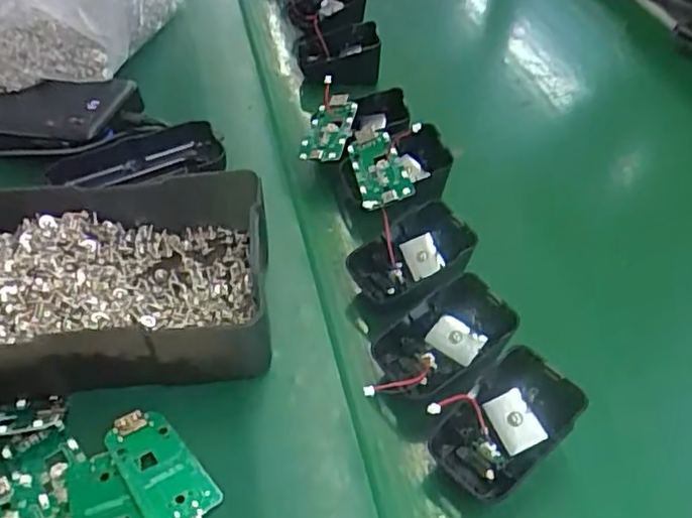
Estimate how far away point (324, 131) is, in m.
0.461
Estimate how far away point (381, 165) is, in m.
0.432
